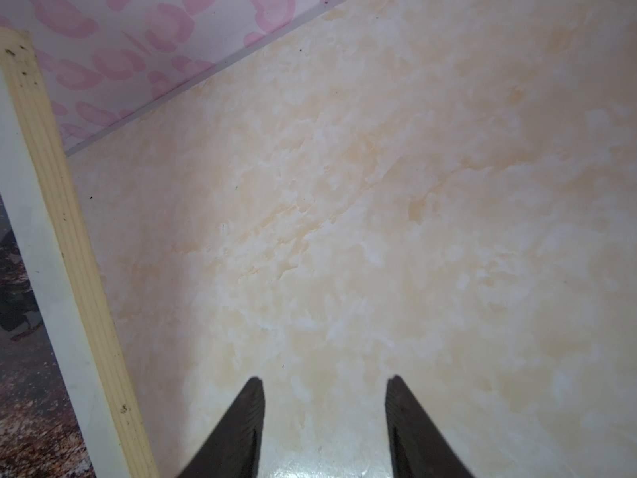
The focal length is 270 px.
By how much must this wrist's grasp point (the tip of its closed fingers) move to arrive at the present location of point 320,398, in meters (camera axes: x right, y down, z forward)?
(0.002, 0.085, 0.148)

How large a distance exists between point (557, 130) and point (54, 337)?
1.326ft

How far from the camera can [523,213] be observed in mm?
199

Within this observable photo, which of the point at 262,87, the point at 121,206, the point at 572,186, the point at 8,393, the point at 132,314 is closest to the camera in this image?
the point at 572,186

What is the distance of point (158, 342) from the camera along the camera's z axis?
0.340 meters

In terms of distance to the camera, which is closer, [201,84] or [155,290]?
[155,290]

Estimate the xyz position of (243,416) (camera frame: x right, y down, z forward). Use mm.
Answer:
(-21, 46, 74)

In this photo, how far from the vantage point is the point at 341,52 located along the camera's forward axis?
11.59 inches

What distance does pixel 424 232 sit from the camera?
0.227 m

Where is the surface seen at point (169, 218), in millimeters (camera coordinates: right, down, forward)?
(-204, -26, 369)

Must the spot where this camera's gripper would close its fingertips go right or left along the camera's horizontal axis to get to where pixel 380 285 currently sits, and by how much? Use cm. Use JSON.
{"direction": "right", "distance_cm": 5.5}

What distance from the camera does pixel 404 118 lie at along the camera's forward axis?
9.89 inches

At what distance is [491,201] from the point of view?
21.0 cm

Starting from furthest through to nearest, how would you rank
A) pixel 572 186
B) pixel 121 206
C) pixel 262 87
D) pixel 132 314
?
pixel 121 206 > pixel 132 314 > pixel 262 87 > pixel 572 186

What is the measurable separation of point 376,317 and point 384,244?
0.060m

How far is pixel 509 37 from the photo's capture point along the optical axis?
0.735 ft

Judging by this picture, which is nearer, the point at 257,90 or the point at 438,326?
the point at 438,326

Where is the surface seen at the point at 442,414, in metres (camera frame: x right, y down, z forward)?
(0.094, 0.124, 0.201)

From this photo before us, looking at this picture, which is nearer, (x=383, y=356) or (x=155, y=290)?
(x=383, y=356)

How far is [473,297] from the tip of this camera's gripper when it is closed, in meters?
0.163

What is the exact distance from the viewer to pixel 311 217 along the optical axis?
27.6cm

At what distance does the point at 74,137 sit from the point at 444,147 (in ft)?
2.231

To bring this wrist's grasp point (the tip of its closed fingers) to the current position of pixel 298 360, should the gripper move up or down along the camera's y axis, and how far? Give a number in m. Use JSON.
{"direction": "down", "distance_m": 0.059}

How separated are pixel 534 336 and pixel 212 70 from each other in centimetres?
48.1

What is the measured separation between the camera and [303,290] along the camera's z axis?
0.266 meters

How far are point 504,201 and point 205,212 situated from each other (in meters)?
0.317

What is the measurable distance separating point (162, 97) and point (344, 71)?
1.077ft
